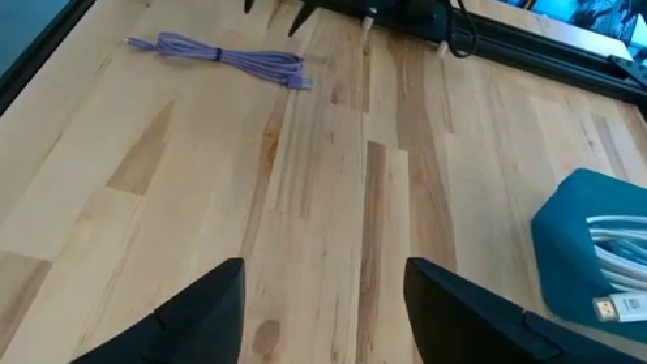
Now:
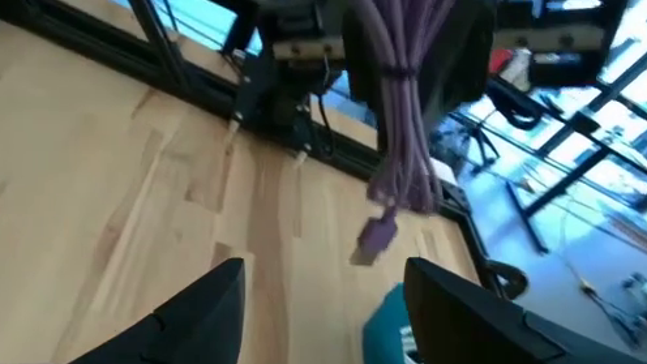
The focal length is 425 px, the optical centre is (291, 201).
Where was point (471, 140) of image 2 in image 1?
[636, 17]
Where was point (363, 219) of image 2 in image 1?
[518, 110]
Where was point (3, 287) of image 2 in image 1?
[191, 190]
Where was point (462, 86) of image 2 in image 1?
moved
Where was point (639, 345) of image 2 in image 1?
out of view
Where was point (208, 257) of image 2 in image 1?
[362, 156]
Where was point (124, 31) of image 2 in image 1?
out of view
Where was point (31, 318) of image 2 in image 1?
[218, 215]
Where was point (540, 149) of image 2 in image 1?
out of view
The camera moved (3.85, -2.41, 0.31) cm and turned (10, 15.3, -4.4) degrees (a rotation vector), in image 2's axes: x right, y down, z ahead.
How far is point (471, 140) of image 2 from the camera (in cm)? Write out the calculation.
In image 1: (636, 17)
Lens distortion: small
With the camera's turn undone = (636, 17) rotated by (-10, -15.3, 4.4) degrees = (475, 138)
Disparity in x = 475 - 471 = 4 px, too small to triangulate
Depth ~ 338.8 cm
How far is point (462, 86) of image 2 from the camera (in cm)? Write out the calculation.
In image 1: it moved, so can't triangulate
Depth ~ 22.0 cm
